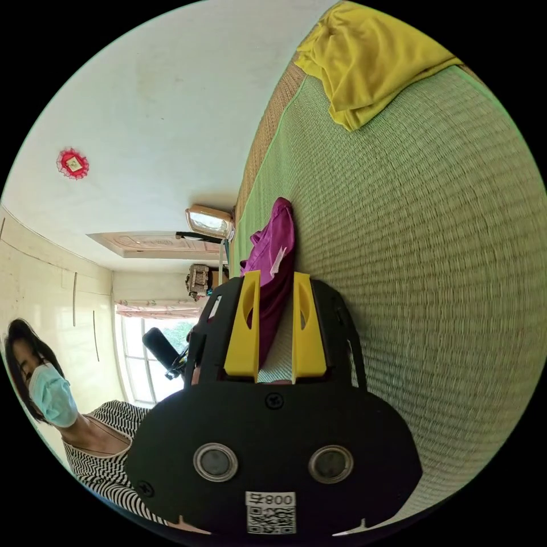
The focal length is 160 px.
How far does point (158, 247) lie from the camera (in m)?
1.98

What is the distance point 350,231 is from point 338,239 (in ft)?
0.05

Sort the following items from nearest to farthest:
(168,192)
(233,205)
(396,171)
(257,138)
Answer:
(396,171)
(257,138)
(168,192)
(233,205)

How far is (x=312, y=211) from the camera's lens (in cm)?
19.1

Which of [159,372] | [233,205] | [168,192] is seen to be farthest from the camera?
[159,372]

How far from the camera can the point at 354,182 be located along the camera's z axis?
0.406 ft

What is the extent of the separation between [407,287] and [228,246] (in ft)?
5.08

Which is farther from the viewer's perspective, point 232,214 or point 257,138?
point 232,214

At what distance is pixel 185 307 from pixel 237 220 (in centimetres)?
291.0

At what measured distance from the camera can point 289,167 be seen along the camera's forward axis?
0.858 feet

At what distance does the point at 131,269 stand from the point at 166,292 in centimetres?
98.7

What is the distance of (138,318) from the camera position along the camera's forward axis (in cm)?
294.7

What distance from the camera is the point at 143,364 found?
2.85 meters

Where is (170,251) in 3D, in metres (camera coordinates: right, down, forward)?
(-1.680, -0.419, 2.247)

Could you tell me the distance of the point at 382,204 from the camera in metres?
0.10

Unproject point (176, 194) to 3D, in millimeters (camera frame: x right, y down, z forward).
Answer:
(-674, -573, 895)

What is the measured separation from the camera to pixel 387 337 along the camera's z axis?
95 millimetres

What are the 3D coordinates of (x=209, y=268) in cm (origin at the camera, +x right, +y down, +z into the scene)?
(-122.8, -17.8, 287.0)

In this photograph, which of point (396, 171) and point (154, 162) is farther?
point (154, 162)

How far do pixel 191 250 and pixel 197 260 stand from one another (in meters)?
0.22

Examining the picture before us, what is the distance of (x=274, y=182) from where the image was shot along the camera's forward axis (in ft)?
1.15

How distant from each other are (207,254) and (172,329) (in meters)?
2.15

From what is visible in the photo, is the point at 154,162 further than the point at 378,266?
Yes
